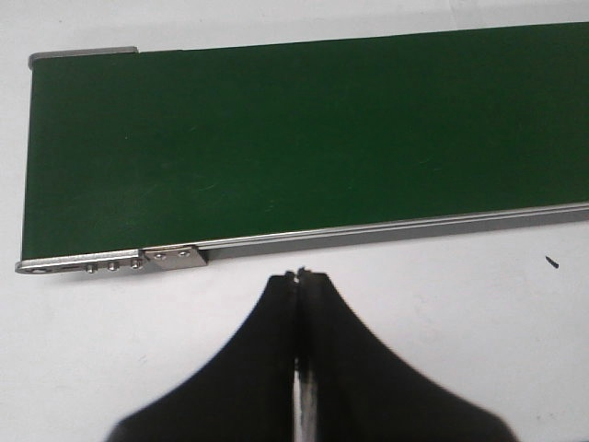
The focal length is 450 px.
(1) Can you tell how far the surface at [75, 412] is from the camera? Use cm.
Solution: 32.8 cm.
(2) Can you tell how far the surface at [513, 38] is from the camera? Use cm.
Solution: 36.0 cm.
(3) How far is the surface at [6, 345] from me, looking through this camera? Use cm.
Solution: 33.9 cm.
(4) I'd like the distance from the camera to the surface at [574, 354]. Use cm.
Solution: 35.9 cm.
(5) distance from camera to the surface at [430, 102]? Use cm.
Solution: 34.0 cm.
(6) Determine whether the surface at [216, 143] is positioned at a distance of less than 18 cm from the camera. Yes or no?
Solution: No.
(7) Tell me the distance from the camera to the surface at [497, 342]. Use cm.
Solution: 35.9 cm.
